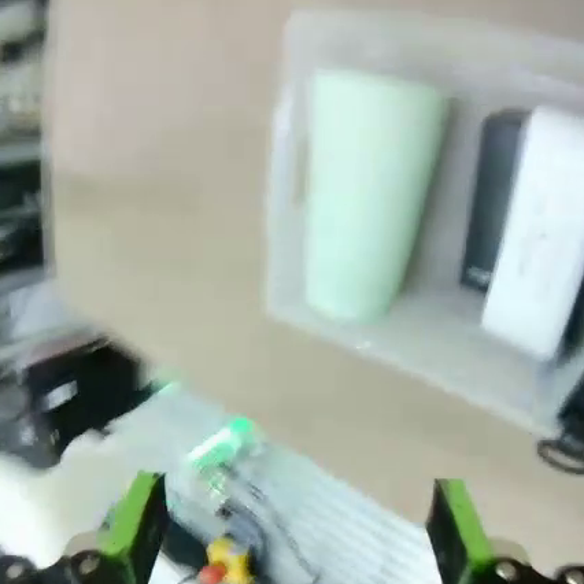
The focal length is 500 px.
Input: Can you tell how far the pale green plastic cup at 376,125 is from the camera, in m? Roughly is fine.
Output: 0.26 meters.
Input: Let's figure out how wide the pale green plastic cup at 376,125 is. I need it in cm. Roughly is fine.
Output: 8 centimeters.
